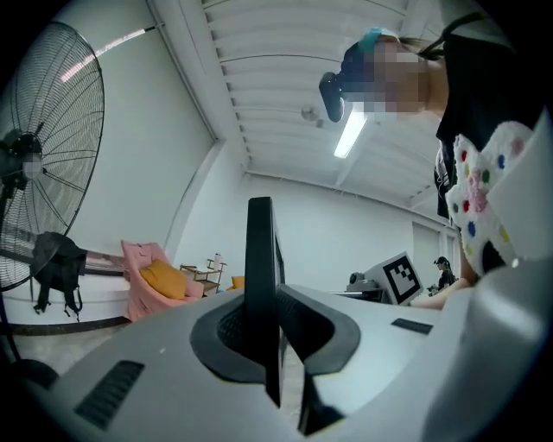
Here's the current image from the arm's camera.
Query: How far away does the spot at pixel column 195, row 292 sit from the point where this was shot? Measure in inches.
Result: Close to 42.2 inches.
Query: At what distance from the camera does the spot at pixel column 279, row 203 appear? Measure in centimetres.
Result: I'd say 250.1 centimetres.
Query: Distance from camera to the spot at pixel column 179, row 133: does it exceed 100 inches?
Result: No.
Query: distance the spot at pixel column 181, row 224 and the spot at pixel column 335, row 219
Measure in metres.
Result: I get 2.483 metres.
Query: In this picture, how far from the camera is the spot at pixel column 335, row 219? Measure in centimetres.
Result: Roughly 237.1 centimetres.
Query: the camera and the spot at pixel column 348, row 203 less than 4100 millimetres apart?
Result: Yes.
